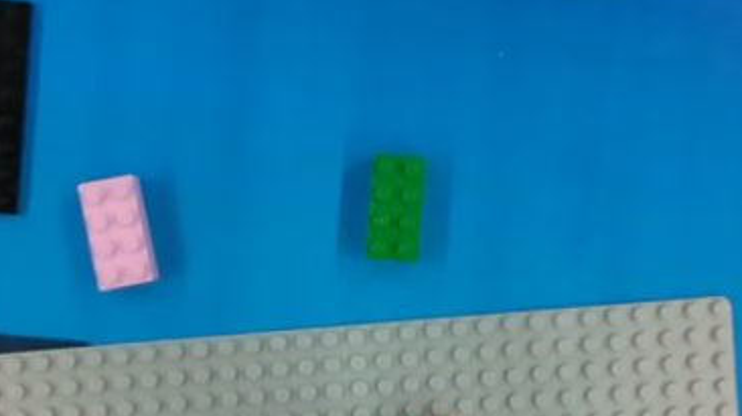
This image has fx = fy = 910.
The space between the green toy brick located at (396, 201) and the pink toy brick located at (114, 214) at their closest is 0.062 m.
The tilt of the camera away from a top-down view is 3 degrees.
